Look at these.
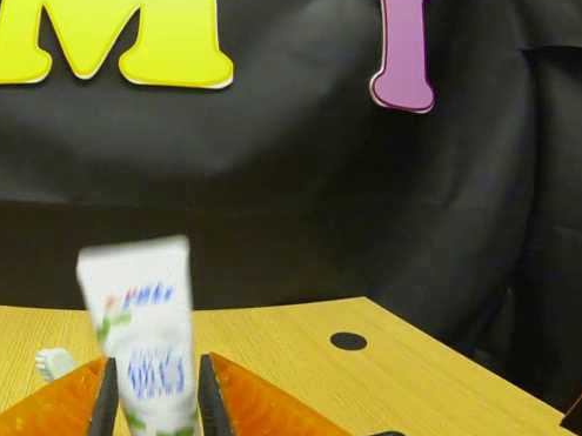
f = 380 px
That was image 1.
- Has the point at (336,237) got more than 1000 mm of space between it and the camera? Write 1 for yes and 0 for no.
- 0
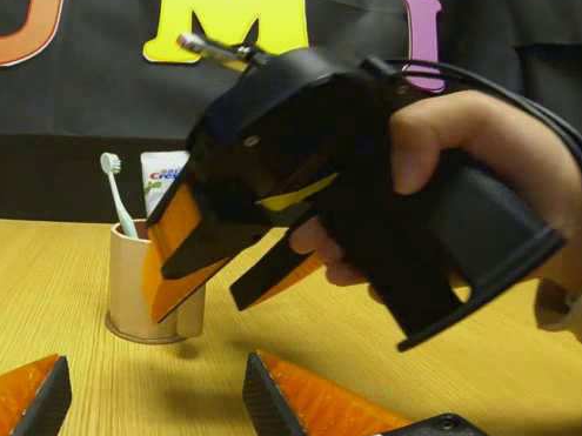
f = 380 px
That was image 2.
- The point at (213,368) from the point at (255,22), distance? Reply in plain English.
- The segment joining the point at (213,368) and the point at (255,22) has a length of 691 mm.
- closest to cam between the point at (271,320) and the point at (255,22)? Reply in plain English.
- When the point at (271,320) and the point at (255,22) are compared by distance to the camera, the closer is the point at (271,320).
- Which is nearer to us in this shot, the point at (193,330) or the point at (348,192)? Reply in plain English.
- Weighing the point at (193,330) against the point at (348,192) for camera distance, the nearer is the point at (348,192).
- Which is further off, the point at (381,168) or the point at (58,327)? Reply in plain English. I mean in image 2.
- Checking the point at (381,168) against the point at (58,327), the farther from the camera turns out to be the point at (58,327).
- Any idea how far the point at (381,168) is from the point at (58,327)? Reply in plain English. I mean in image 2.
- The point at (58,327) lies at a distance from the point at (381,168) of about 294 mm.
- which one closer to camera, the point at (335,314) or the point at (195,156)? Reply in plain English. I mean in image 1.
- In the depth comparison of the point at (335,314) and the point at (195,156), the closer one is the point at (195,156).
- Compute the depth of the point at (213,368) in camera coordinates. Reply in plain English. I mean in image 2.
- The z-distance from the camera to the point at (213,368) is 270 mm.
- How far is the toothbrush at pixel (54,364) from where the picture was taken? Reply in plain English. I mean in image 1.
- The depth of the toothbrush at pixel (54,364) is 116 mm.
